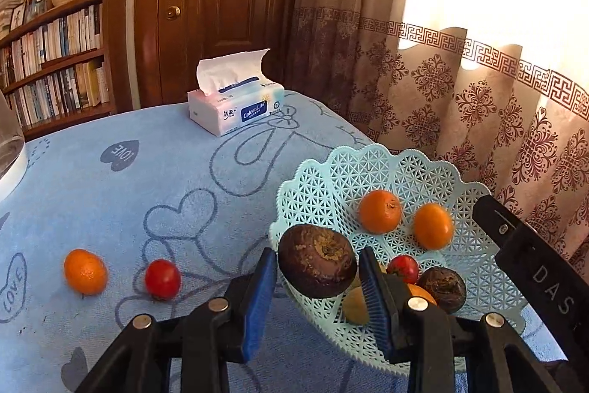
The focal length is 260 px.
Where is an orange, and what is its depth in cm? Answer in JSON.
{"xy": [378, 208], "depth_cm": 22.2}
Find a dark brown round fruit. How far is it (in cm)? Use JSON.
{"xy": [316, 259], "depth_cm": 11.1}
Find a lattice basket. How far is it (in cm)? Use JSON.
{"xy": [324, 195], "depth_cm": 23.4}
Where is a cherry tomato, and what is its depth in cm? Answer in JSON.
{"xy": [162, 276], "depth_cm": 15.2}
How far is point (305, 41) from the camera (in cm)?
94.9
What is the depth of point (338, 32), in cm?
86.3
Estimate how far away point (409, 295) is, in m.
0.085
